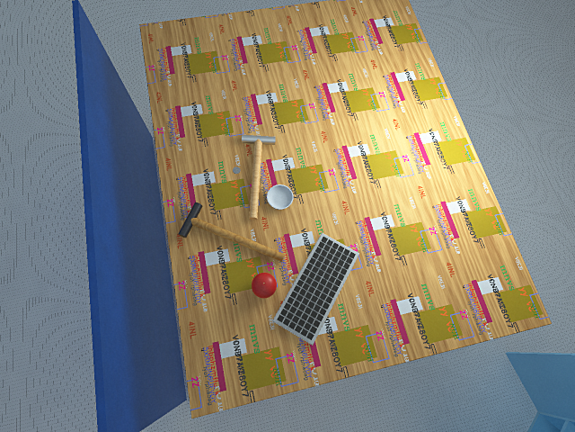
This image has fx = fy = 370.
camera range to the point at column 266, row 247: 110.1 centimetres
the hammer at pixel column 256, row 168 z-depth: 118.0 centimetres
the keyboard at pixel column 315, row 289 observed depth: 107.5 centimetres
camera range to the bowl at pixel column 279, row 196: 117.6 centimetres
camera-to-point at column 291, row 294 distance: 106.3 centimetres
